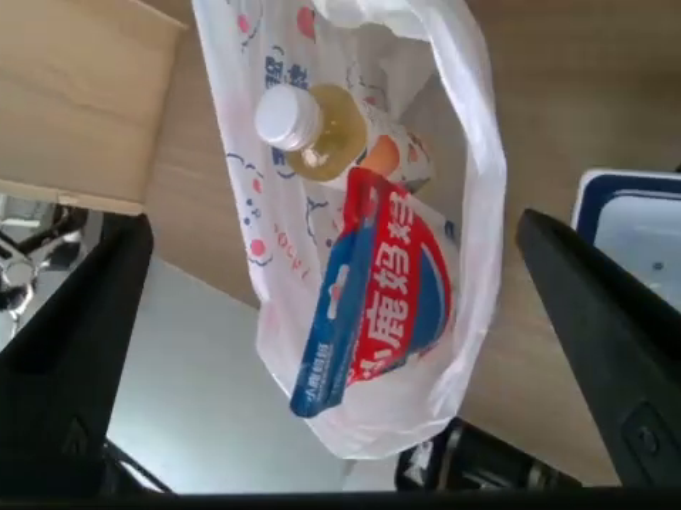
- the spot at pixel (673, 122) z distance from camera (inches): 13
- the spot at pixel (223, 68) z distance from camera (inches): 13
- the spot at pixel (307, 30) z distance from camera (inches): 15
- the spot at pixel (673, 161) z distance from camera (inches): 12
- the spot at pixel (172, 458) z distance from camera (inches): 64
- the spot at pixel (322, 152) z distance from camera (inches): 13
